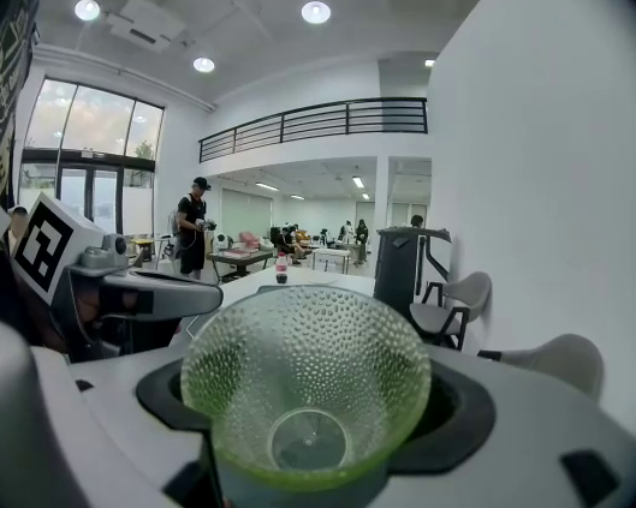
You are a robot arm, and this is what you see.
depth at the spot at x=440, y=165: 2.23 meters.
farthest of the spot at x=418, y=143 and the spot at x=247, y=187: The spot at x=247, y=187.
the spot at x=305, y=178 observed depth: 5.39 meters.
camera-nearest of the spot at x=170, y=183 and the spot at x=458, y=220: The spot at x=458, y=220.
